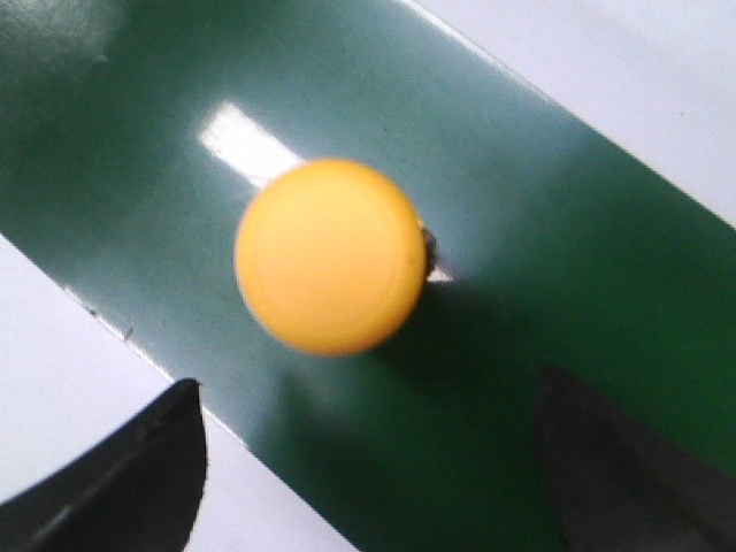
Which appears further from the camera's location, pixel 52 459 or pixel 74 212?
pixel 52 459

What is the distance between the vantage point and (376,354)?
18.0 centimetres

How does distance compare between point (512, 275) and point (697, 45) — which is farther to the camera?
point (697, 45)

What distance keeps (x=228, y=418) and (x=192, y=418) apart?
81 mm

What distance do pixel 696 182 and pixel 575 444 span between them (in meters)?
0.191

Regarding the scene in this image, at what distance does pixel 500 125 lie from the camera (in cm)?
18.0

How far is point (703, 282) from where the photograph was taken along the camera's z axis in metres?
0.171

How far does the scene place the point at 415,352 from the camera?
0.587 feet

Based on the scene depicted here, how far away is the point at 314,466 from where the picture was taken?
0.180 m

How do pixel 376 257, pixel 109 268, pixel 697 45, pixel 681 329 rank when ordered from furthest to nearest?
pixel 697 45, pixel 109 268, pixel 681 329, pixel 376 257

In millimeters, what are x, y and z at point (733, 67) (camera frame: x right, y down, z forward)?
(161, -85, 248)

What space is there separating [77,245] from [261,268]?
0.401ft

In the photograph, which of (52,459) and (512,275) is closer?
(512,275)

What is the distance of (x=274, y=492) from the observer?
0.253 metres

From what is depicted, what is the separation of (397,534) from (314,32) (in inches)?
6.45

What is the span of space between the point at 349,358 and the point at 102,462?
0.103 meters

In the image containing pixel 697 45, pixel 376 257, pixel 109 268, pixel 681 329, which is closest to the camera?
pixel 376 257

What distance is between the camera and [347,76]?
18.8cm

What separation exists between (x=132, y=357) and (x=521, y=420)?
179 millimetres

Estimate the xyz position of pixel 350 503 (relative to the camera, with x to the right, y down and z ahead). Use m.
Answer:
(-0.004, 0.075, 0.178)

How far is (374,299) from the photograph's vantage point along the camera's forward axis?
9.8 centimetres

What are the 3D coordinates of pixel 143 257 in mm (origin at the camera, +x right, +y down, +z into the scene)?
(-74, -2, 191)

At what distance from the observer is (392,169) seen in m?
0.184
